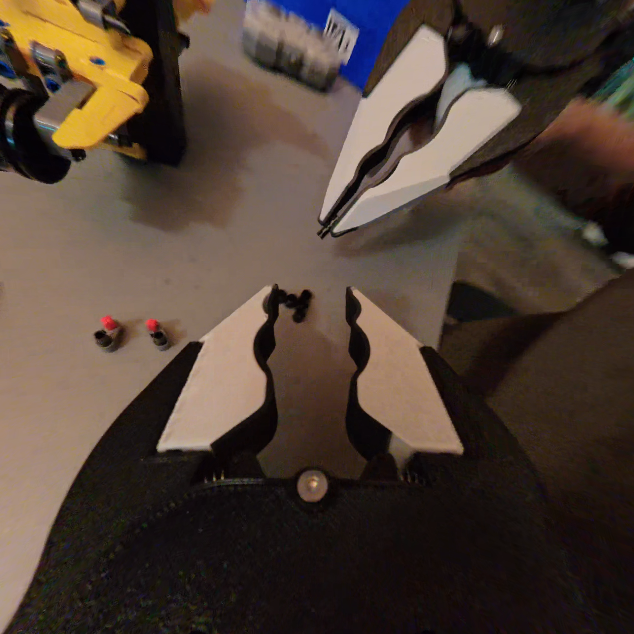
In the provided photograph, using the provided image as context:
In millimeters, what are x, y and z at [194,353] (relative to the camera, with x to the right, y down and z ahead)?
(-41, 12, 89)

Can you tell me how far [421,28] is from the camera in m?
0.13

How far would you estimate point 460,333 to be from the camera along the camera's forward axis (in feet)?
0.80

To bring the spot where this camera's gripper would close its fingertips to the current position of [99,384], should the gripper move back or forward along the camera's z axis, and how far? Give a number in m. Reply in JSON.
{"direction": "back", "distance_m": 0.025}

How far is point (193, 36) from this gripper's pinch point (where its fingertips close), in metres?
0.31

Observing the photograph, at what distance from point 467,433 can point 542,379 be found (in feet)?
0.50

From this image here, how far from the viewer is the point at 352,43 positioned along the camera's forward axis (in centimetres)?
31.7

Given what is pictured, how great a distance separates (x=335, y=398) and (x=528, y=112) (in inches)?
6.97

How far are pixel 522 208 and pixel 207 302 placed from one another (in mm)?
2840

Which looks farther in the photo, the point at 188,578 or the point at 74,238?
the point at 74,238

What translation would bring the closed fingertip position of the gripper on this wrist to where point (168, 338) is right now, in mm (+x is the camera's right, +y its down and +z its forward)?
(-81, 26, -7)

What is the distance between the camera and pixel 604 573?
110 mm

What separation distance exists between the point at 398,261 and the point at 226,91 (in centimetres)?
22.8

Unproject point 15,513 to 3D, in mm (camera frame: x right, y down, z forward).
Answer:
(-117, 76, 103)

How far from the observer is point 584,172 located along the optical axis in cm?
22.1

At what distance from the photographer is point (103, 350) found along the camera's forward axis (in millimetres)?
133

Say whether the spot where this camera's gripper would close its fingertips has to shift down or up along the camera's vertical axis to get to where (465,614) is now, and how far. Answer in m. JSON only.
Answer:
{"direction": "down", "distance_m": 0.057}

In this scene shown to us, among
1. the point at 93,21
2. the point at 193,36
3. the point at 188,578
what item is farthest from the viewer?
the point at 193,36

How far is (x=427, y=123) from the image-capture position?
0.17 metres

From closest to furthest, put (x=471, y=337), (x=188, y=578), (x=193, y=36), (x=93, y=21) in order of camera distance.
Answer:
(x=188, y=578), (x=93, y=21), (x=471, y=337), (x=193, y=36)

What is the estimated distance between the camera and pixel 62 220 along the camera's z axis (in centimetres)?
15.1

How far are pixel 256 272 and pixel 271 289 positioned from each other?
0.207 feet

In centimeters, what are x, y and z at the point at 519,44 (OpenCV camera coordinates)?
(9.1, -12.2, 11.9)

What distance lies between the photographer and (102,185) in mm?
168

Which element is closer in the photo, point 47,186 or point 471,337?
point 47,186

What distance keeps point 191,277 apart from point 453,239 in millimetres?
267

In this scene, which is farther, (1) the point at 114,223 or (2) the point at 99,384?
(1) the point at 114,223
